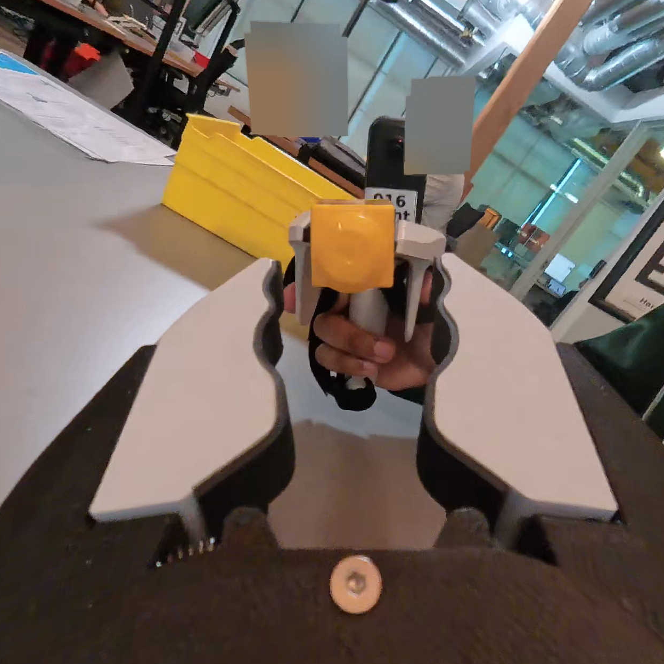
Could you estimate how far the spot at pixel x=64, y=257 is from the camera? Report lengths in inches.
12.0 inches.
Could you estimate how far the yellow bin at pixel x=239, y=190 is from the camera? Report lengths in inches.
18.2 inches.
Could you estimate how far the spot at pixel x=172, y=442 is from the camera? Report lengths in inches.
3.0 inches.
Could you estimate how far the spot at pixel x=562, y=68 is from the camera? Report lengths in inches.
134.1 inches.
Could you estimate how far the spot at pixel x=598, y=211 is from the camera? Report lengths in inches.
164.2 inches.
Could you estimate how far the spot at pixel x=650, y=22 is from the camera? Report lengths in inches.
95.7 inches.
